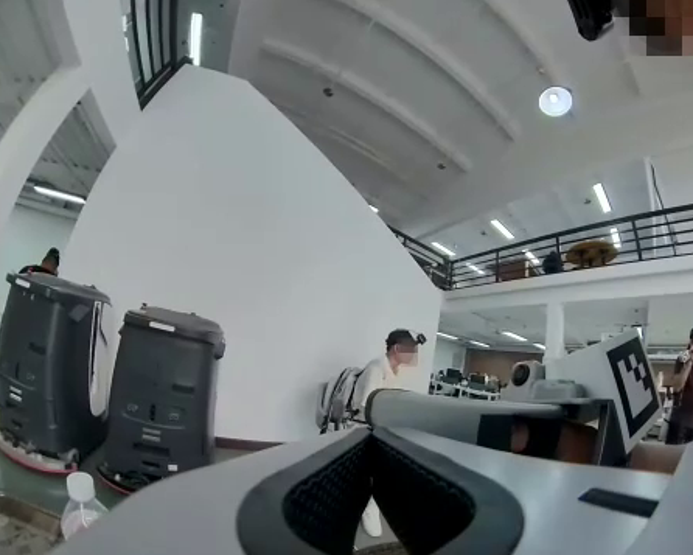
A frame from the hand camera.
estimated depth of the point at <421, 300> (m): 2.76
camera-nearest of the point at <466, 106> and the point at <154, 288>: point at <154, 288>
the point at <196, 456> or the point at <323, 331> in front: point at <196, 456>
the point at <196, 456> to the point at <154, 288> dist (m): 1.26
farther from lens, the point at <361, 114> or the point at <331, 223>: point at <361, 114>
